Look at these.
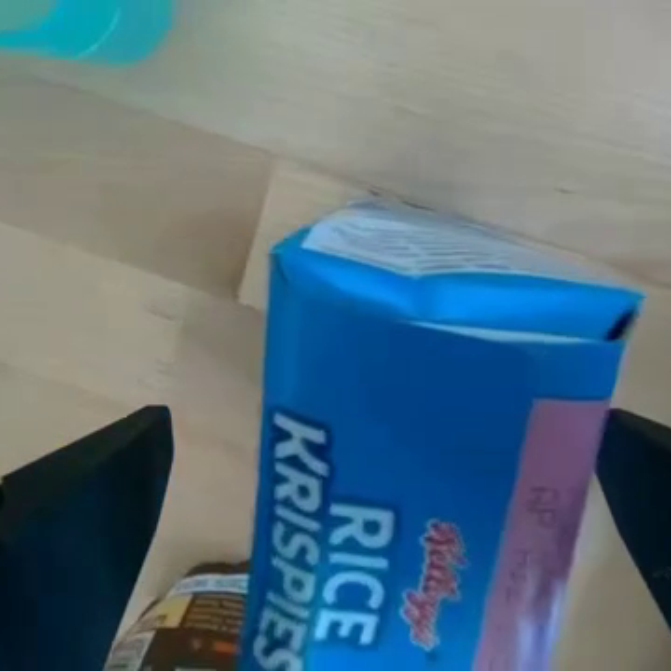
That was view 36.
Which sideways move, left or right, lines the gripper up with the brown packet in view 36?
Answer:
Left
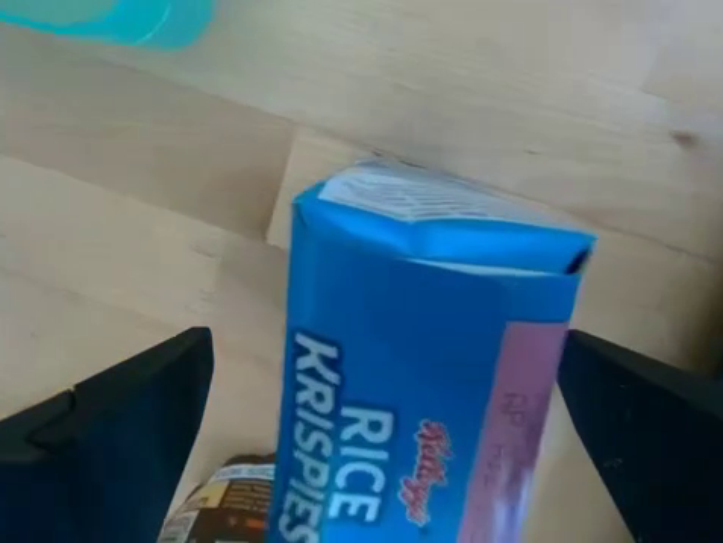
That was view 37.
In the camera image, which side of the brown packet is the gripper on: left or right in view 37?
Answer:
Right
